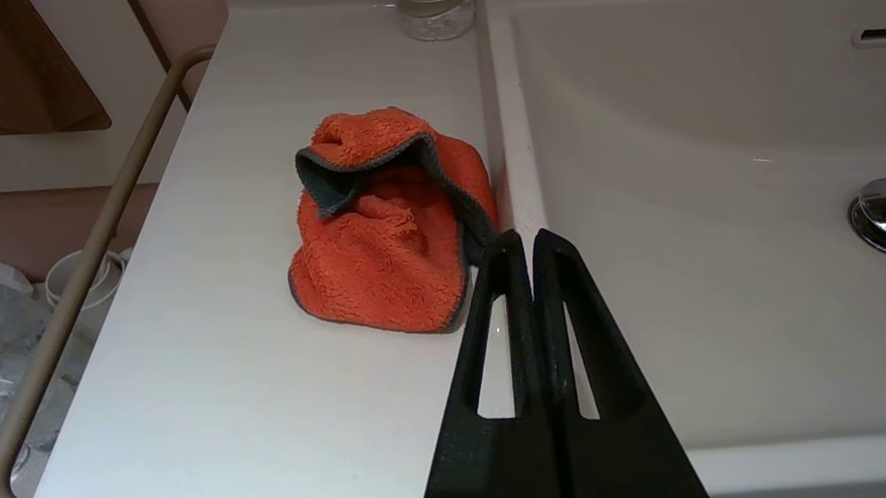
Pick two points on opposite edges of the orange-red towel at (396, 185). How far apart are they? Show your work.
True span: about 11.1 cm
Opposite edges: (388, 328), (401, 109)
Span in the image = sqrt((401 - 388)^2 + (328 - 109)^2) = 219 px
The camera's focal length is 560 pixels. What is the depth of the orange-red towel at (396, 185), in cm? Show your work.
Distance = focal length * true span / span in the image = 560 * 11.1 / 219 = 28.4 cm
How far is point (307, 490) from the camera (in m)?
0.242
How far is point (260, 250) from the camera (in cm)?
32.5
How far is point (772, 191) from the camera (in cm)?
43.0
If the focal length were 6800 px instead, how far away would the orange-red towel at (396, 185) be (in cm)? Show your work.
Distance = focal length * true span / span in the image = 6800 * 11.1 / 219 = 344.7 cm
